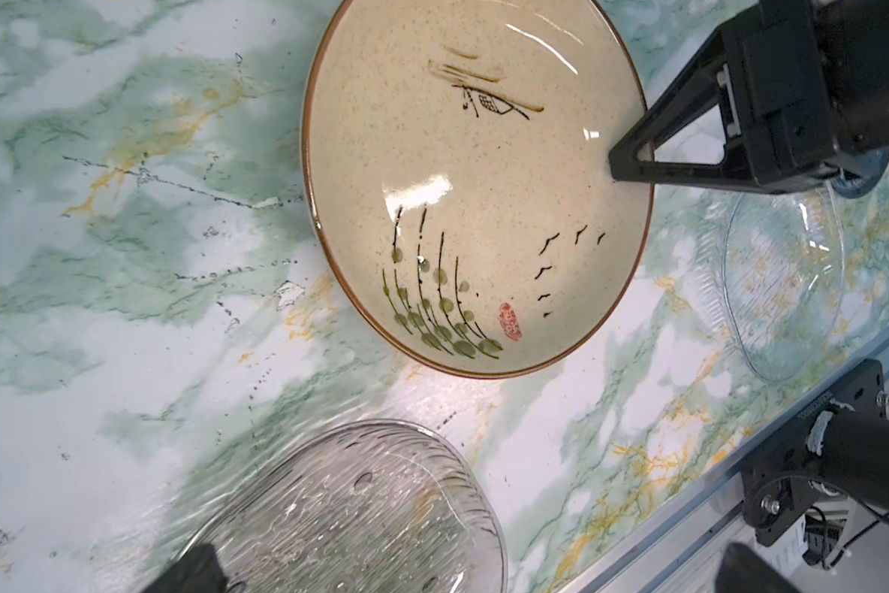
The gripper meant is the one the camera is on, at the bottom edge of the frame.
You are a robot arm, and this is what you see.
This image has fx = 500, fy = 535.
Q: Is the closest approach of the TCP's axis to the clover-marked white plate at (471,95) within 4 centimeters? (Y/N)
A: N
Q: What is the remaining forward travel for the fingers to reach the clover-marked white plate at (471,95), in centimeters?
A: 18.7
